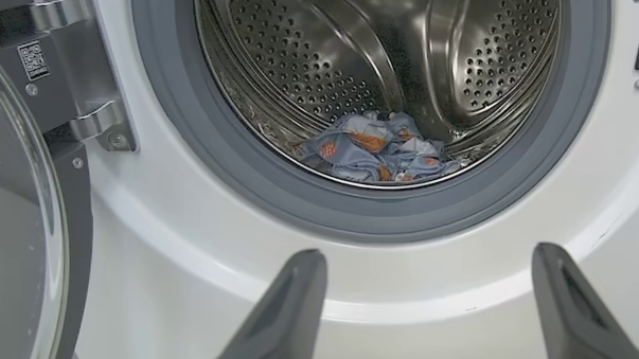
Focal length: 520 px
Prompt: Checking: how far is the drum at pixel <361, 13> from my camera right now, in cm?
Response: About 62.5 cm.

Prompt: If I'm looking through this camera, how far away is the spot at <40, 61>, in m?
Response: About 0.320 m.

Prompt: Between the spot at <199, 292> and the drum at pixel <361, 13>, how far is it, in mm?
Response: About 369 mm.

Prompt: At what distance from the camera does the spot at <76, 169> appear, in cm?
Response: About 35.5 cm.

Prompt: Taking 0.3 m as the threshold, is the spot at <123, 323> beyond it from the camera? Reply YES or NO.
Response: YES.

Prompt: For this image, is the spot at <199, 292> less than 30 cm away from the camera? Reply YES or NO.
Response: NO.

